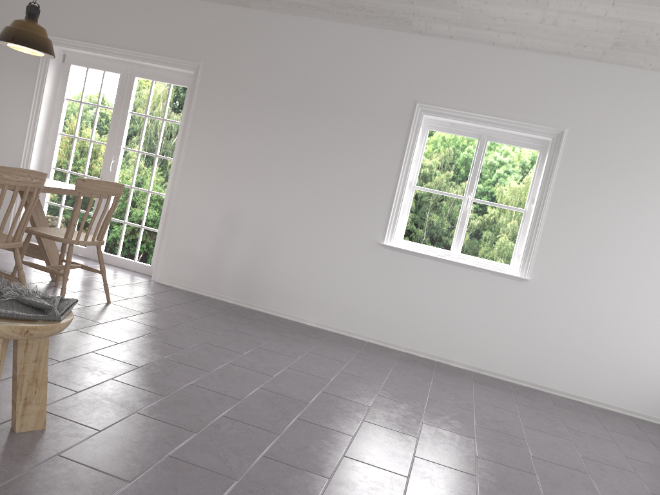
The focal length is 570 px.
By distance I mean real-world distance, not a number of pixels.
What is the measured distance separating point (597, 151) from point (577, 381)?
1.83 metres

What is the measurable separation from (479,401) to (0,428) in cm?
292

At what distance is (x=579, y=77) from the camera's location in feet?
14.8

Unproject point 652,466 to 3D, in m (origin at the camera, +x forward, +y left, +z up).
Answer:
(3.41, -1.93, -1.31)

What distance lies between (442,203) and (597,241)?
1269mm

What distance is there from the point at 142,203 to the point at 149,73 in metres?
1.28

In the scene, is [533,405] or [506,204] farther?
[506,204]

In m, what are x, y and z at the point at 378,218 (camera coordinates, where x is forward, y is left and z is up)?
(4.91, -0.41, 0.25)

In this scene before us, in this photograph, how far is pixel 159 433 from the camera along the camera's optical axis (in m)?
2.40

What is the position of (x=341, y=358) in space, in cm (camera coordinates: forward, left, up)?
(423, -9, -82)

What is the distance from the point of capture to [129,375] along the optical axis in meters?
2.96

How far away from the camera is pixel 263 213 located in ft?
16.9

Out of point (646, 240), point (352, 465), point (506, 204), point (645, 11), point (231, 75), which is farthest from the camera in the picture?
point (231, 75)

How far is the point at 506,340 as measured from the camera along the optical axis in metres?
4.69

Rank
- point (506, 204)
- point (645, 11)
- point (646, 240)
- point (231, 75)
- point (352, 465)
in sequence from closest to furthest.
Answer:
point (352, 465), point (645, 11), point (646, 240), point (506, 204), point (231, 75)

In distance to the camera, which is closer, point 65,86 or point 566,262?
point 566,262

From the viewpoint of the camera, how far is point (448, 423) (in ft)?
10.9

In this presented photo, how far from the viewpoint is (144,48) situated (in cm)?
540

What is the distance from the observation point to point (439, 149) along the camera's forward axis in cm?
499

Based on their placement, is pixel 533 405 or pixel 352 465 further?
pixel 533 405

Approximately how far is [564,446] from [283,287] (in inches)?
104

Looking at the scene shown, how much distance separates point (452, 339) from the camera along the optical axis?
189 inches

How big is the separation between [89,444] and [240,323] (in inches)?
94.9
